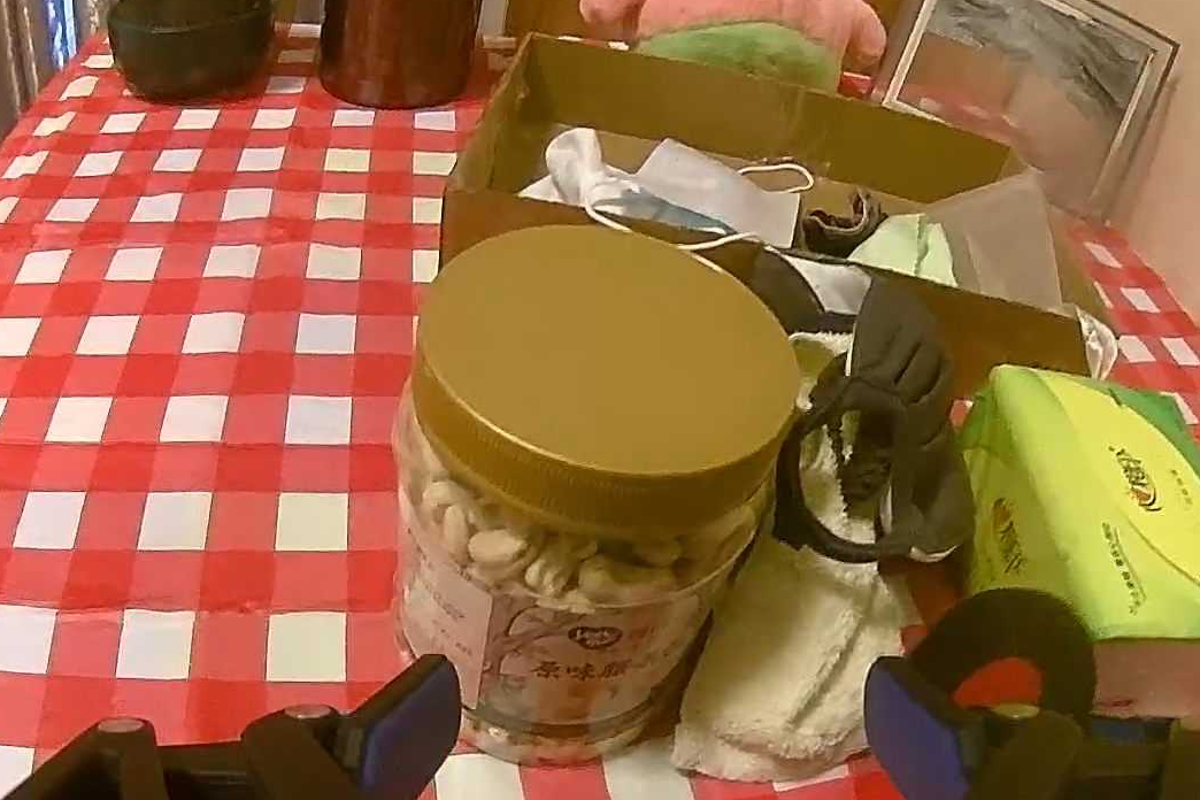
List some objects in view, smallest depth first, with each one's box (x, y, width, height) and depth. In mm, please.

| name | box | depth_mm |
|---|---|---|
| plastic jar of nuts | [394, 226, 404, 535] | 179 |
| black strap | [774, 359, 129, 205] | 249 |
| white towel | [672, 337, 239, 443] | 254 |
| white face mask | [521, 128, 209, 108] | 419 |
| white face mask | [634, 140, 180, 108] | 453 |
| cardboard box | [440, 36, 662, 361] | 527 |

